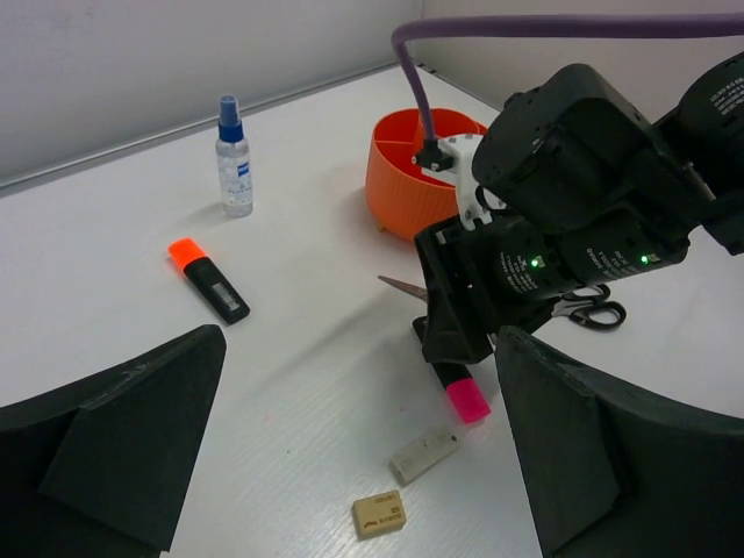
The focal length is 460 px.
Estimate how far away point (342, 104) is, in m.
0.680
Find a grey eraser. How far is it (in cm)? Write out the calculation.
Pixel: (424, 455)
Endpoints: (393, 475), (451, 433)
Span in the image = sqrt((451 - 393)^2 + (475 - 433)^2) = 72 px
Actual span: about 5.5 cm
Distance = focal length * actual span / span in the image = 460 * 5.5 / 72 = 35.1 cm
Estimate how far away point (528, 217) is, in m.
0.231
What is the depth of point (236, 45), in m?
0.618
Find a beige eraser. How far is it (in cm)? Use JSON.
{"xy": [380, 512], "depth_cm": 30.7}
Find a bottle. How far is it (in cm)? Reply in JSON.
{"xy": [234, 157], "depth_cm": 43.3}
